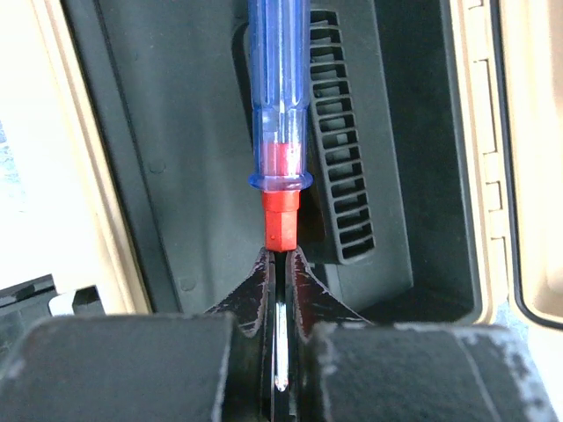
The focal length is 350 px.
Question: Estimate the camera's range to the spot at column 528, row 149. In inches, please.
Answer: 8.9 in

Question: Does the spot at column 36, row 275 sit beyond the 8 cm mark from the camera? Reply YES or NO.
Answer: YES

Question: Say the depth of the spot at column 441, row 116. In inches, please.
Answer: 8.6 in

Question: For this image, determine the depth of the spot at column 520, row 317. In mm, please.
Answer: 243 mm

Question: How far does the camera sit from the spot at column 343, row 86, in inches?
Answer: 6.6 in

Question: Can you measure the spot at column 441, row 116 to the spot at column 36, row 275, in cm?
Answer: 24.1 cm

